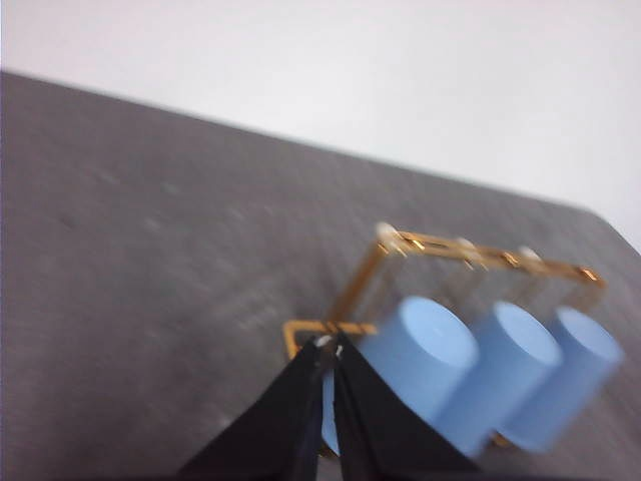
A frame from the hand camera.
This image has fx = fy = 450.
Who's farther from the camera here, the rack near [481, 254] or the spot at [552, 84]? The spot at [552, 84]
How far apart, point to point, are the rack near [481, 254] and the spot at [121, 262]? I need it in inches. 12.7 in
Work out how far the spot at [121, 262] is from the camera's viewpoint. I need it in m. 0.431 m
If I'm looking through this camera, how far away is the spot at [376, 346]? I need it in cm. 30.8 cm
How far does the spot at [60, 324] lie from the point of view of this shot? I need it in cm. 36.3 cm
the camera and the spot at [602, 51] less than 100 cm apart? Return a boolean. True
